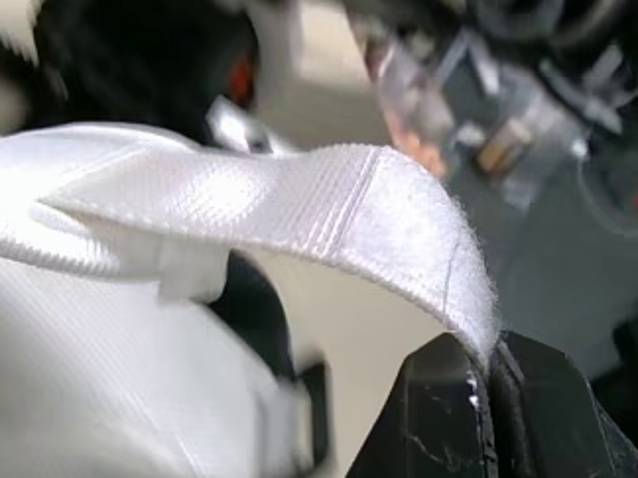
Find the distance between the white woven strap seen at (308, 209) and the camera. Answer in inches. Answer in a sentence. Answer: The depth of the white woven strap seen at (308, 209) is 3.5 inches.
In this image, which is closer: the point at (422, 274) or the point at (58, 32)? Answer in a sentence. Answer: Checking the point at (422, 274) against the point at (58, 32), the one with less depth is the point at (422, 274).
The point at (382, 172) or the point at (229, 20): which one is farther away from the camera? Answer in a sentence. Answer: Of the point at (382, 172) and the point at (229, 20), the one with the larger depth is the point at (229, 20).
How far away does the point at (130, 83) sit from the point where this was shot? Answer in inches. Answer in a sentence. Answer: Measured from the camera, the point at (130, 83) is 6.9 inches away.
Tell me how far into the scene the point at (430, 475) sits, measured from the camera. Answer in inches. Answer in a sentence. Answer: The distance between the lens and the point at (430, 475) is 2.5 inches.
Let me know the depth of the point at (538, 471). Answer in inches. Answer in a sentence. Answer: The point at (538, 471) is at a depth of 2.5 inches.
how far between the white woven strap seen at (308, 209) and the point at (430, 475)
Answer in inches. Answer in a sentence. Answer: The vector from the white woven strap seen at (308, 209) to the point at (430, 475) has a length of 1.4 inches.
